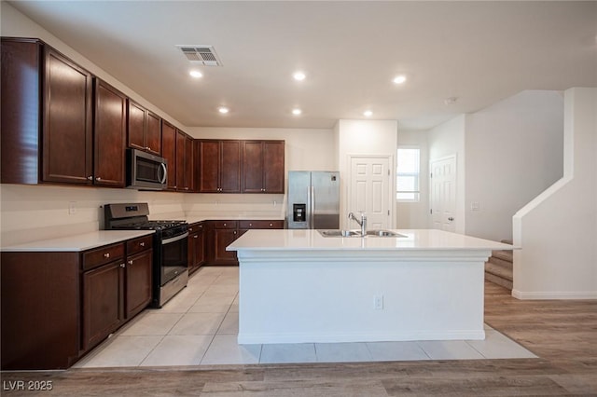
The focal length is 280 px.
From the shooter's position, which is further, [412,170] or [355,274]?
[412,170]

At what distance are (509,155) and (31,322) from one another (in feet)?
21.0

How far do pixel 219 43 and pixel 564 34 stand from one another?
301cm

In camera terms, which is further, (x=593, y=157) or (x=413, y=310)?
(x=593, y=157)

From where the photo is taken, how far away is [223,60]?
287 cm

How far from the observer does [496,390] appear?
1856mm

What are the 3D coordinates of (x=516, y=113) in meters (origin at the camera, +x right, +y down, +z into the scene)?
(3.70, -1.45, 4.79)

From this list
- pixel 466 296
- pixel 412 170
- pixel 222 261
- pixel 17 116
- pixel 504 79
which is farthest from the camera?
pixel 412 170

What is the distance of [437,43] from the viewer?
2.55 meters

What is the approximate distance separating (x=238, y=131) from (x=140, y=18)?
3.52m

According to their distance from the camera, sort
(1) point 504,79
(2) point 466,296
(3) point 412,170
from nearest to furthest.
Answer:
(2) point 466,296
(1) point 504,79
(3) point 412,170

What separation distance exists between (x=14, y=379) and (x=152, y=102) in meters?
3.56

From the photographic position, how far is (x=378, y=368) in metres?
2.09

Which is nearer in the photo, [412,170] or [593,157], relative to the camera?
[593,157]

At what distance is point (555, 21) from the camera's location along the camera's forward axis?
225 centimetres

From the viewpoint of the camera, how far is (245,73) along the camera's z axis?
317 centimetres

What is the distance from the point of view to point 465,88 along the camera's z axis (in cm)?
363

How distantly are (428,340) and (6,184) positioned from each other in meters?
3.60

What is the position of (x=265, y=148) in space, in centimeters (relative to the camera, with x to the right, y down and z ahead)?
(-63, -95, 535)

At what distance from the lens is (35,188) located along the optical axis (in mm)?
2338

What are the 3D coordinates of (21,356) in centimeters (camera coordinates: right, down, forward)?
(-198, 113, 202)

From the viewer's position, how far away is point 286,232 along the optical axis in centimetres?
305

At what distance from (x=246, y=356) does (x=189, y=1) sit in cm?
272
